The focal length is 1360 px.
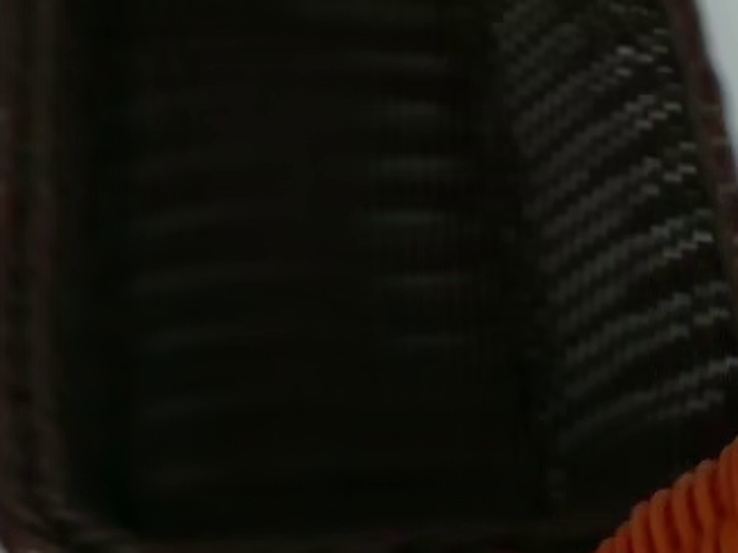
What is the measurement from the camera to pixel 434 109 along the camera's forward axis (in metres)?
0.467

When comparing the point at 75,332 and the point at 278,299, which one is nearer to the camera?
the point at 75,332

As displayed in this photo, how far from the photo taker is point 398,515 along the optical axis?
40.1 centimetres

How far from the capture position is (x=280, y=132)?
44.8cm

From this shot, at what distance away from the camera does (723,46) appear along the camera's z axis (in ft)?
1.735

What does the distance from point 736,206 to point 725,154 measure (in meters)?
0.017

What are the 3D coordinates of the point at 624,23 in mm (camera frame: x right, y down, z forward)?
(80, -79, 420)

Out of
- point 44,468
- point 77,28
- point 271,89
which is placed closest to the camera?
point 44,468

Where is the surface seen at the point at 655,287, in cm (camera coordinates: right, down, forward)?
(8.3, 0.4, 39.2)

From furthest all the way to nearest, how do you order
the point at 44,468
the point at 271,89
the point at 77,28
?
1. the point at 271,89
2. the point at 77,28
3. the point at 44,468

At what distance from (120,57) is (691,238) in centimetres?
19.0

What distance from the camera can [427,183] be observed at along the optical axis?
1.487 feet

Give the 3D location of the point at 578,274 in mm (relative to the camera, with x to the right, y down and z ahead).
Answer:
(65, 0, 422)

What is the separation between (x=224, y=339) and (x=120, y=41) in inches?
4.21

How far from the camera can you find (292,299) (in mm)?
423

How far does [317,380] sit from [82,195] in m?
0.090

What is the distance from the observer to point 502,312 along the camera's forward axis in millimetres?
439

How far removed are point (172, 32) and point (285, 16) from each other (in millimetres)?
39

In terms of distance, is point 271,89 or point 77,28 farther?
point 271,89

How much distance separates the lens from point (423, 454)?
0.411 meters

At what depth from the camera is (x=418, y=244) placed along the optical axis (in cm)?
44.3

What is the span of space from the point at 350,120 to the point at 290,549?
7.57 inches

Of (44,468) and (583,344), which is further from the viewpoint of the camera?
(583,344)
